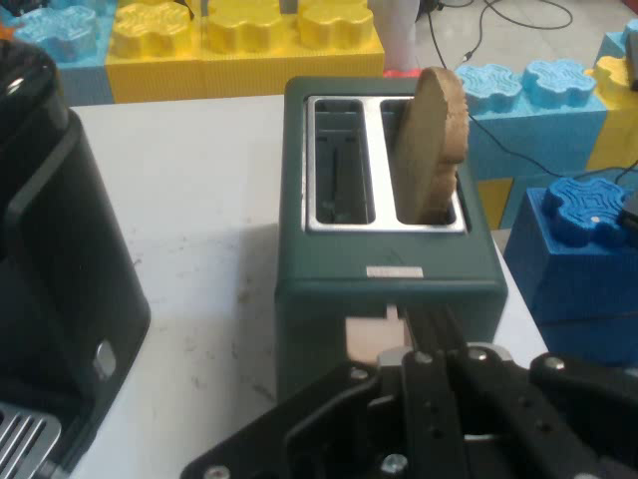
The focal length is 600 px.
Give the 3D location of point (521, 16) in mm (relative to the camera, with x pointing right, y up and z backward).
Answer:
(764, 842, -2303)

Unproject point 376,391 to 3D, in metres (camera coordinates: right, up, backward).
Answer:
(0.013, -0.034, -0.133)

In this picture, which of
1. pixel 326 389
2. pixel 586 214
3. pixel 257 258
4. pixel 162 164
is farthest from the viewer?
pixel 586 214

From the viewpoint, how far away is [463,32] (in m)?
2.225

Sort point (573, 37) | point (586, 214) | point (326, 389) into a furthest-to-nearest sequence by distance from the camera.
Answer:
1. point (573, 37)
2. point (586, 214)
3. point (326, 389)

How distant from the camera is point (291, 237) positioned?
0.341m

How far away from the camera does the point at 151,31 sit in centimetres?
95.7

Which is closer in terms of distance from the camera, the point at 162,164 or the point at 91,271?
the point at 91,271

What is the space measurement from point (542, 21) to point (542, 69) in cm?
125.6

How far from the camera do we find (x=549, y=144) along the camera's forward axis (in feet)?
3.999

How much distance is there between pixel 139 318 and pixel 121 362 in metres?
0.036

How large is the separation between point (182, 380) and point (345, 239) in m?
0.196

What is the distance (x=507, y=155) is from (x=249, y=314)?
2.931 feet

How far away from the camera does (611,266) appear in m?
0.948

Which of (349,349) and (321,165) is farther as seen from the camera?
(321,165)

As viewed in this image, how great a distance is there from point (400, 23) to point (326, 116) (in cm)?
80.0

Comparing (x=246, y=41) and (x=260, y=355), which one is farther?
(x=246, y=41)

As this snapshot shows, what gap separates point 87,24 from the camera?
0.972 m

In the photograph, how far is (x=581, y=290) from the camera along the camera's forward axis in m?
0.992

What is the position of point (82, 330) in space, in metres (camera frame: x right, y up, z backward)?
(-0.152, -0.059, -0.390)

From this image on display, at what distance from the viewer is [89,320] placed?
1.297ft

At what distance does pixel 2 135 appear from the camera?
0.300 meters

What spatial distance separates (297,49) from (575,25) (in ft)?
5.512
